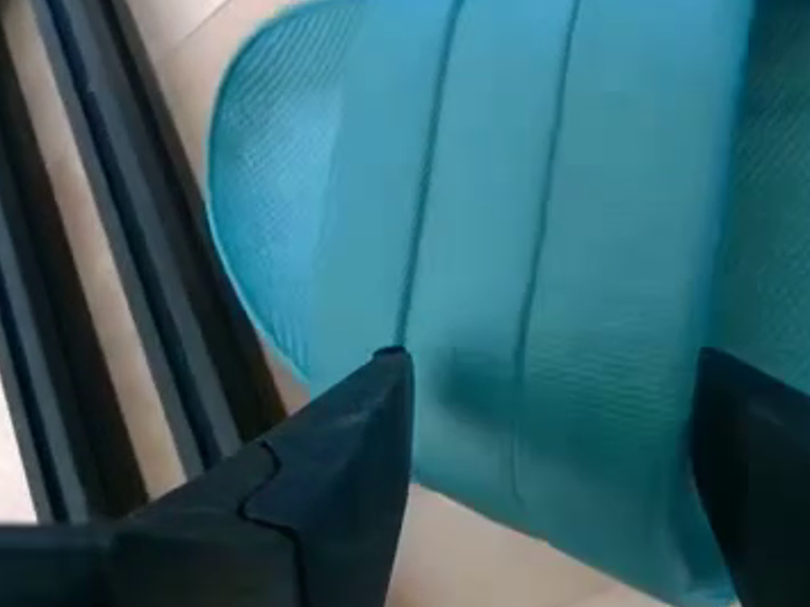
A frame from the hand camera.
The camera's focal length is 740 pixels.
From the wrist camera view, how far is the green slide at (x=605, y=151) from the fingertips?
About 3.5 centimeters.
